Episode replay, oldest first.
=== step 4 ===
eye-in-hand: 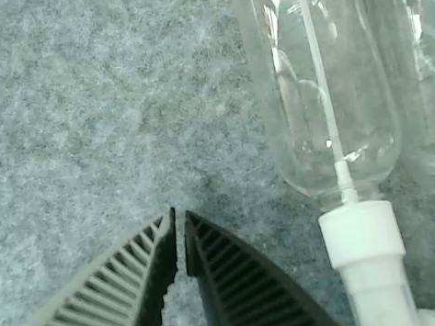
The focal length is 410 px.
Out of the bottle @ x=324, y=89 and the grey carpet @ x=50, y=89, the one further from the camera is the grey carpet.
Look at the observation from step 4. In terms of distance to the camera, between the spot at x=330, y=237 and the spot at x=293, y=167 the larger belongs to the spot at x=293, y=167.
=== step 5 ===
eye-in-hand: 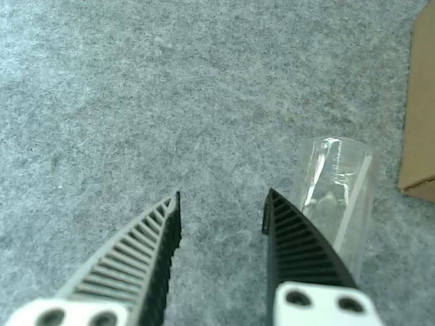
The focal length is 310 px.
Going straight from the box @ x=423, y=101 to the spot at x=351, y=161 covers 58 mm.
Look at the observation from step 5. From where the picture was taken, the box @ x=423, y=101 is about 188 mm away.
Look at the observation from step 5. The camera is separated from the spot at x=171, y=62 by 211 mm.
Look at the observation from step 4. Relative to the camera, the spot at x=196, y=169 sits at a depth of 164 mm.
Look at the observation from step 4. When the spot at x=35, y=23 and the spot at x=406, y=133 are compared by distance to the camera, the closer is the spot at x=406, y=133.
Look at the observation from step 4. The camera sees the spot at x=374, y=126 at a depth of 150 mm.
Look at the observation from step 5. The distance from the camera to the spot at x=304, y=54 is 218 mm.
